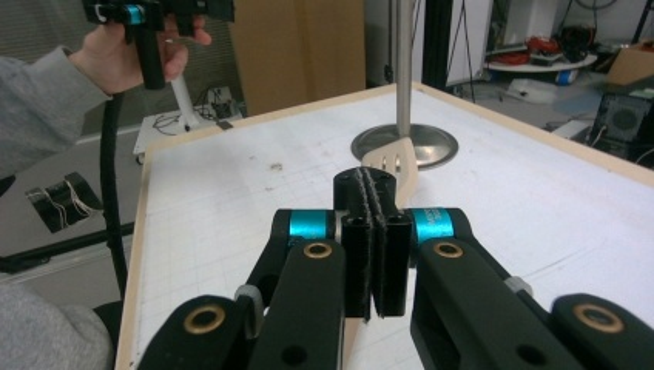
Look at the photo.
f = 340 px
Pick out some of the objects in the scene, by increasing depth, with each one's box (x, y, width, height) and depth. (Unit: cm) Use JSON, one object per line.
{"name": "metal utensil stand", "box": [350, 0, 108, 170], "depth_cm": 45.0}
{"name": "cardboard box", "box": [230, 0, 136, 116], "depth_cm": 181.7}
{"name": "cardboard box", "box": [606, 42, 48, 43], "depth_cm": 201.3}

